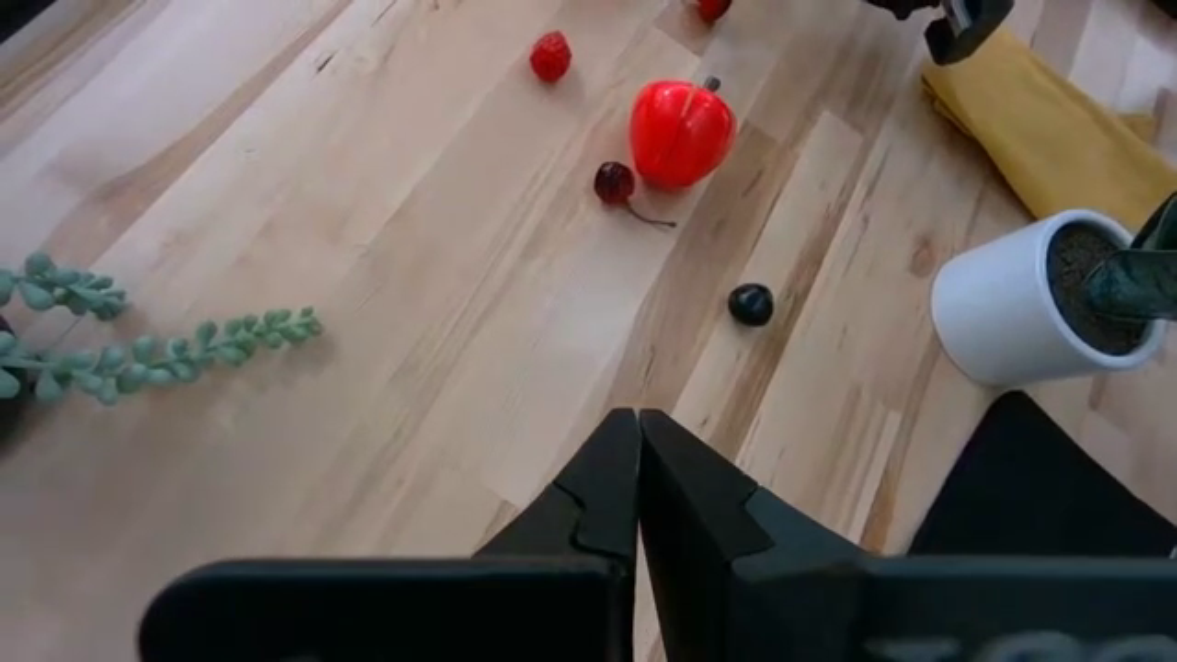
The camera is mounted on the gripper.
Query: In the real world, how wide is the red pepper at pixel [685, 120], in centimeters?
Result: 5.7
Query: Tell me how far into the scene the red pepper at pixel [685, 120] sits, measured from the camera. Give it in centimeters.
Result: 31.0
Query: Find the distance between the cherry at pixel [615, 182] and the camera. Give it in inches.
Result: 12.8
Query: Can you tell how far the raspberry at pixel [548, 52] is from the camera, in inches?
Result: 13.0
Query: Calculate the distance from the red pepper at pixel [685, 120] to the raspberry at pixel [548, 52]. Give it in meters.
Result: 0.088
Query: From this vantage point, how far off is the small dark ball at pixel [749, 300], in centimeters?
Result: 33.1
